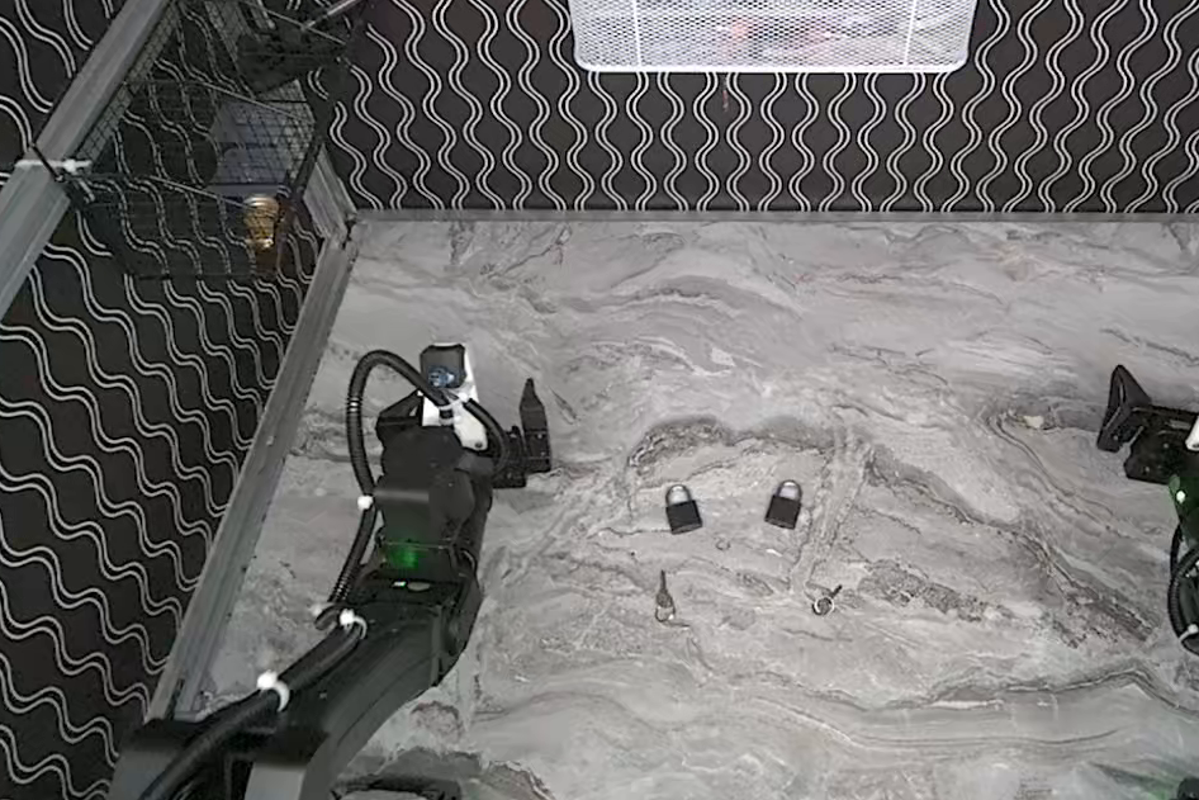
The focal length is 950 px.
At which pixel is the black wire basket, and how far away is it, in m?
(209, 136), 0.920 m
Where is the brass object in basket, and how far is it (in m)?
(261, 211), 0.820 m
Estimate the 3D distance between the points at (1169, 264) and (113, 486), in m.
1.16
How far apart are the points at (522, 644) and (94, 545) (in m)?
0.37
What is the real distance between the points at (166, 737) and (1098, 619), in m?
0.76
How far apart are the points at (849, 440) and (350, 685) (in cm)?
59.9
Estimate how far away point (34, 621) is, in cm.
73.5
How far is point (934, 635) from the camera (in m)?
0.89
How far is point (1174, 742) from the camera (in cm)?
82.9
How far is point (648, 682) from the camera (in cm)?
86.2
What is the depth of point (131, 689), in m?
0.86
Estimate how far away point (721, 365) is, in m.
1.08
